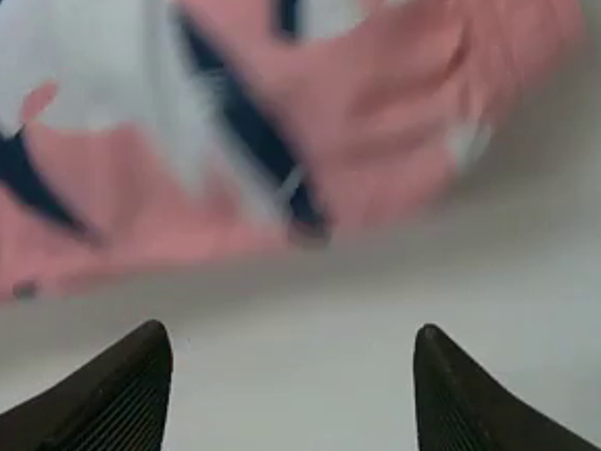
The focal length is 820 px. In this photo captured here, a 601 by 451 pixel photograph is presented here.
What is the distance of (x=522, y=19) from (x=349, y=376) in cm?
17.6

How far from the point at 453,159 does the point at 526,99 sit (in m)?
0.07

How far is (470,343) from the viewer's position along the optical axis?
296 mm

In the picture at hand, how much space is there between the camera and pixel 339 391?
33.4 centimetres

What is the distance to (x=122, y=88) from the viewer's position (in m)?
0.22

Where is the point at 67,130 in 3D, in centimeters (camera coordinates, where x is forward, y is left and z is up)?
(23.6, 6.6, 2.7)

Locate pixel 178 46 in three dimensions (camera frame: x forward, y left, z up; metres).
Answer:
(0.211, 0.031, 0.045)

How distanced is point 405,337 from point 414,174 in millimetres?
113

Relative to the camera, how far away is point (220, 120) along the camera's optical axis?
21.5 centimetres

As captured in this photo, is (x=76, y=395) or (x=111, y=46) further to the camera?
(x=111, y=46)

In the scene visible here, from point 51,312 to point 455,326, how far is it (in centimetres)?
23.1

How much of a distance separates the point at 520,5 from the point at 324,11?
0.05 metres

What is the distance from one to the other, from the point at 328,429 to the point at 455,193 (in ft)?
0.39

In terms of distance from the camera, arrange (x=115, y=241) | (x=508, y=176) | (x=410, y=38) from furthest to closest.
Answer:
(x=508, y=176) > (x=115, y=241) > (x=410, y=38)

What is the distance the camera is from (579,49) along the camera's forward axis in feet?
0.83

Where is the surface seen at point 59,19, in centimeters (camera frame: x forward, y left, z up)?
(22.5, 6.5, 5.6)

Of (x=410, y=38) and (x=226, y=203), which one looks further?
(x=226, y=203)

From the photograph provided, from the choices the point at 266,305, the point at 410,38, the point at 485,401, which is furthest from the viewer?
the point at 266,305

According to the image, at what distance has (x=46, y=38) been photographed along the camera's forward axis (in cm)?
22.8

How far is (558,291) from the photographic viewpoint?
0.27 metres

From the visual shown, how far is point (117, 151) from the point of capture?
232 millimetres

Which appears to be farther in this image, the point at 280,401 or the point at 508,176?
the point at 280,401

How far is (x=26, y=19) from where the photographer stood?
0.23 meters
